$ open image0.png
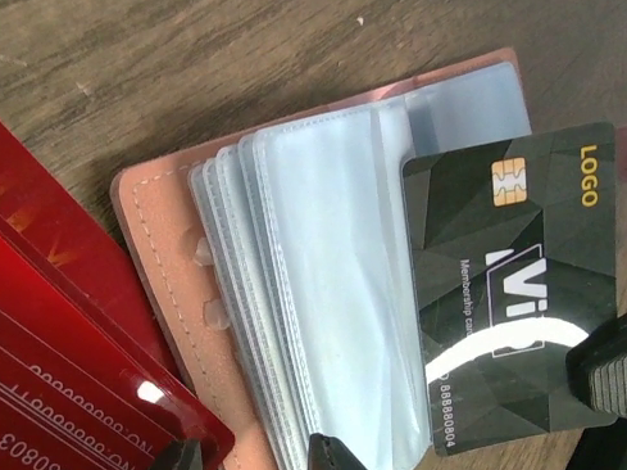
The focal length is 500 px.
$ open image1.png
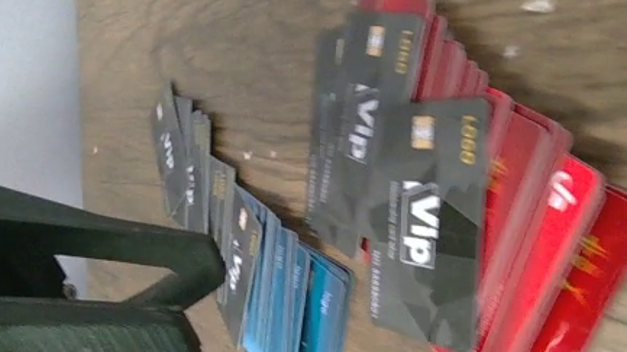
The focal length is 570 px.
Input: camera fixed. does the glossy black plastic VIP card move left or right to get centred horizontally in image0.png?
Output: Left
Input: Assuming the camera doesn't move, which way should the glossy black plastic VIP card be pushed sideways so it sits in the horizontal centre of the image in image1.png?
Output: Left
